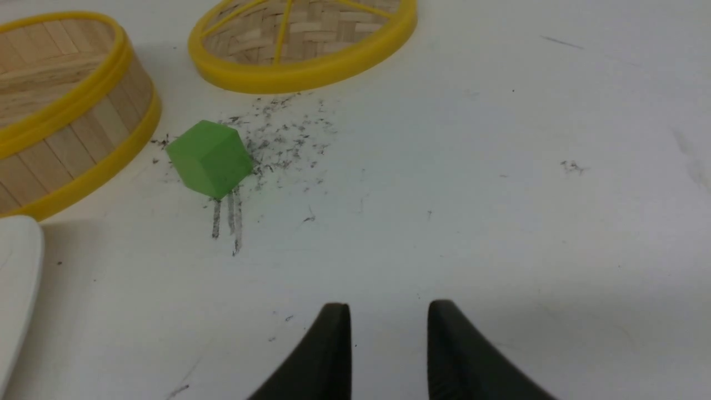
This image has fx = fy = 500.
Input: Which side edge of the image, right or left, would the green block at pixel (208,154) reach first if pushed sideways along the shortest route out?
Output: Left.
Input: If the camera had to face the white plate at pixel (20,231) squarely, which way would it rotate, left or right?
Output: Left.
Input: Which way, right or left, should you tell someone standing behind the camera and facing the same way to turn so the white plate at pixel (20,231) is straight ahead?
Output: Left.
